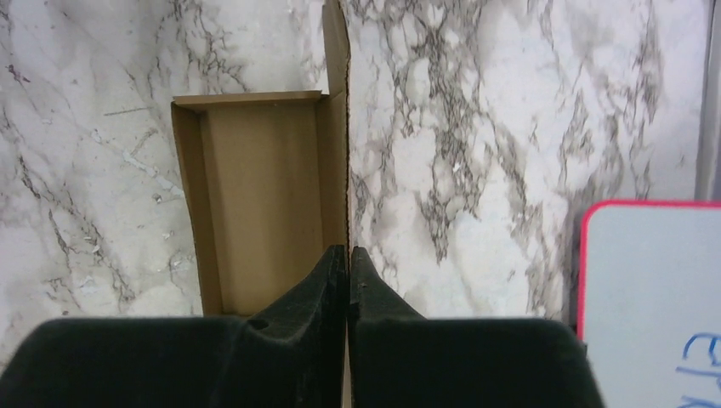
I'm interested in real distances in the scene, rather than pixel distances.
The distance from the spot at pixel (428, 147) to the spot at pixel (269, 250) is 6.4 in.
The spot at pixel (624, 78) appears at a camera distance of 14.6 in.
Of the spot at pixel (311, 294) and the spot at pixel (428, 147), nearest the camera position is the spot at pixel (311, 294).
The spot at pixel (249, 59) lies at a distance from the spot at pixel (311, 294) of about 9.6 in.
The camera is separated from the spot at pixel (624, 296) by 13.7 in.
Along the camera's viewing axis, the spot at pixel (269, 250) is 11.7 in out.
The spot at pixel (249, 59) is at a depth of 11.0 in.
